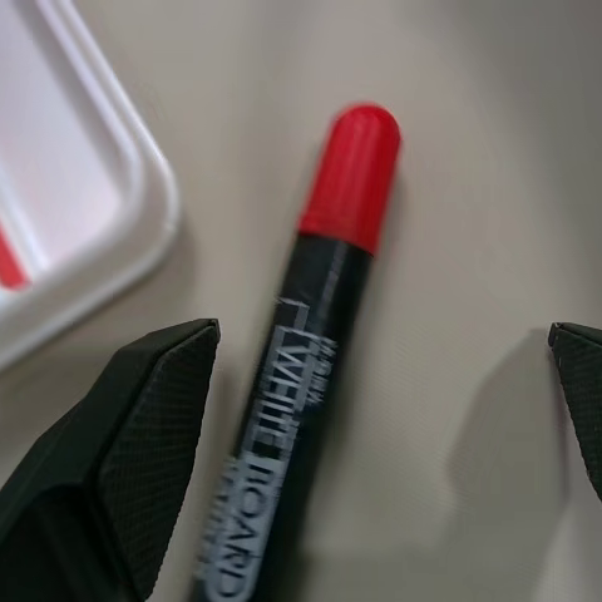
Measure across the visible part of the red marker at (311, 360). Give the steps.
Real span ~ 1.5 cm
Endpoints: (264, 348), (341, 369)
Span in pixels = sqrt((341 - 264)**2 + (369 - 348)**2) = 80 px
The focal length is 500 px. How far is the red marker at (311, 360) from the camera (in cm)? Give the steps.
Depth = focal length * real span / span in pixels = 500 * 1.5 / 80 = 9.4 cm
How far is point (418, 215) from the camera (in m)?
0.111
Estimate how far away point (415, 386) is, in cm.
10.4
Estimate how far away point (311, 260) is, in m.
0.095
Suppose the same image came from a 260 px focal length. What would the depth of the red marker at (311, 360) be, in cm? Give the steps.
Depth = focal length * real span / span in pixels = 260 * 1.5 / 80 = 4.9 cm
